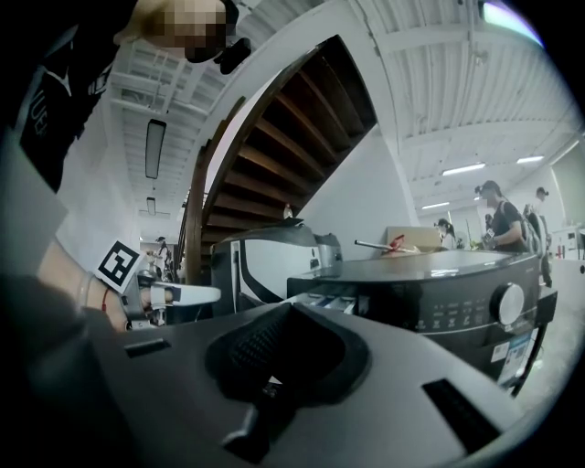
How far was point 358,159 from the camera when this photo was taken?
1623 mm

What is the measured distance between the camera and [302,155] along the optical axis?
1398mm

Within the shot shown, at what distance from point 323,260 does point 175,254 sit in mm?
3115

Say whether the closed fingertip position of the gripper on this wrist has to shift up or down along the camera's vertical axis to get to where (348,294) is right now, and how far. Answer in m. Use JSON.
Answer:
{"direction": "down", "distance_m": 0.067}

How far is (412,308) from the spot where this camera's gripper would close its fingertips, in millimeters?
228

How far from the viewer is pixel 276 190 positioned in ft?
5.44

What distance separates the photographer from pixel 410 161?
225.2 cm

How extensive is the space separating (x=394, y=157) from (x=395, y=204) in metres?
0.75

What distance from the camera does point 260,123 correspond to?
0.95 m

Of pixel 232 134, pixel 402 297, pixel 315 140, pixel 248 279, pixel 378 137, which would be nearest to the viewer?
pixel 402 297

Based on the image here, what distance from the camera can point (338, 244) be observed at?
1.49 meters

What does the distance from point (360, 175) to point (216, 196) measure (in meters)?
1.73

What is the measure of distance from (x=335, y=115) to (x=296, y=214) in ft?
4.66

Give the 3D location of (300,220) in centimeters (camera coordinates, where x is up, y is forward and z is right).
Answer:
(9.0, 84.5, 4.4)

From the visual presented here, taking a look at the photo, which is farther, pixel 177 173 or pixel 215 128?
pixel 177 173

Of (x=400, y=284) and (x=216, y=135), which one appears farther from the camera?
(x=216, y=135)

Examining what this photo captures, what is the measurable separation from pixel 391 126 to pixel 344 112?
739 millimetres

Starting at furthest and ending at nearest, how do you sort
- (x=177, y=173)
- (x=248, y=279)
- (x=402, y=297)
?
1. (x=177, y=173)
2. (x=248, y=279)
3. (x=402, y=297)

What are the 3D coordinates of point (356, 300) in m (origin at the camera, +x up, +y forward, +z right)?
(-0.128, 0.242, 0.126)

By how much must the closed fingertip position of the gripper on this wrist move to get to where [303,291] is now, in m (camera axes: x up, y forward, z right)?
(-0.088, 0.227, 0.032)

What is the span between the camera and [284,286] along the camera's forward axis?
0.60 meters

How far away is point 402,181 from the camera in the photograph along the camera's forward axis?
1461 mm

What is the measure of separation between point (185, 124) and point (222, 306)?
2.22 metres

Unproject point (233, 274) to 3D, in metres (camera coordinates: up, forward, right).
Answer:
(-0.214, 0.697, -0.323)

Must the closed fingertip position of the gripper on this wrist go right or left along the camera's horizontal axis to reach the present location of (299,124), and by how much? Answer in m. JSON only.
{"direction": "right", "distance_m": 0.067}

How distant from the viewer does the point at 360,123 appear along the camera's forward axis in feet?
4.49

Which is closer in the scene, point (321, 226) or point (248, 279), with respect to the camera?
point (248, 279)
